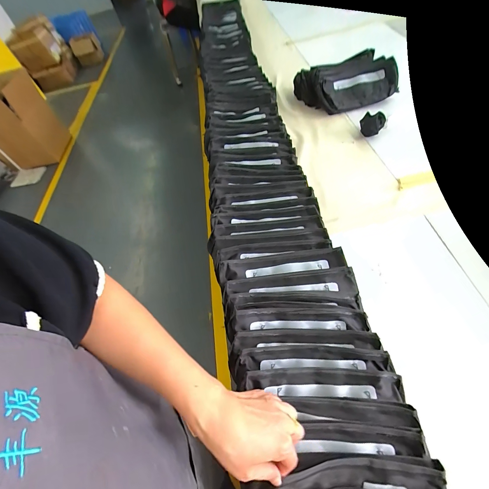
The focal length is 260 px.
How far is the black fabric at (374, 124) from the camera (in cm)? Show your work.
Endpoints: (359, 121), (386, 121)
Actual size ≈ 7.6 cm
Apparent size = 386 - 359 = 27 px
Depth = focal length * actual size / apparent size = 260 * 7.6 / 27 = 73.2 cm
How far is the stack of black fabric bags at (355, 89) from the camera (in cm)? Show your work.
Endpoints: (297, 98), (397, 67)
Actual size ≈ 35.2 cm
Apparent size = sqrt((397 - 297)^2 + (98 - 67)^2) = 105 px
Depth = focal length * actual size / apparent size = 260 * 35.2 / 105 = 87.2 cm
